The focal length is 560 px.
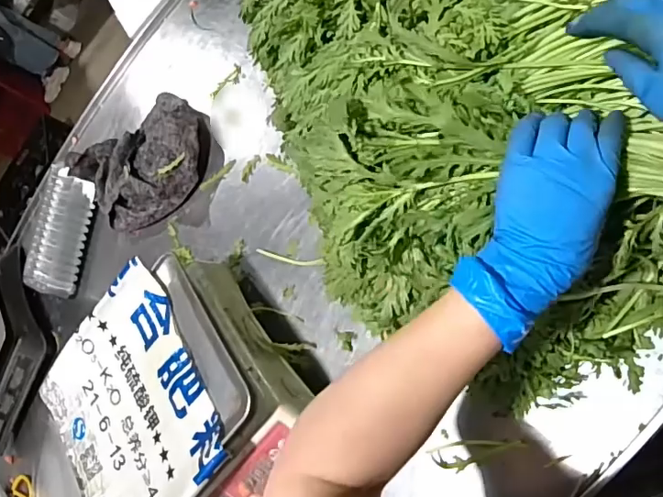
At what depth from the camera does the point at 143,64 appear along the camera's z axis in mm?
1056

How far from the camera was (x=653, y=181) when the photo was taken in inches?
13.38

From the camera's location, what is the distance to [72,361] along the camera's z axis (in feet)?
2.358

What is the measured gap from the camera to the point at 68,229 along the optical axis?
0.935 meters

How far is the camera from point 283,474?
12.61 inches

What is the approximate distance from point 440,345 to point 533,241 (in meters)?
0.087

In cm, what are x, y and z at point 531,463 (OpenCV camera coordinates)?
(18.1, 20.9, 48.5)

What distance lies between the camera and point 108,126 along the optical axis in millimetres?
1024

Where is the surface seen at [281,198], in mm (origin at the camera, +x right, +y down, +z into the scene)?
(-67, -64, 741)

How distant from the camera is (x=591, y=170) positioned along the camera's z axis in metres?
0.323

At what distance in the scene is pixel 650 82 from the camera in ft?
0.841

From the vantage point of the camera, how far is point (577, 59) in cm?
39.0

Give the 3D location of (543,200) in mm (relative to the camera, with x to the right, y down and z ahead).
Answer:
(131, -29, 330)
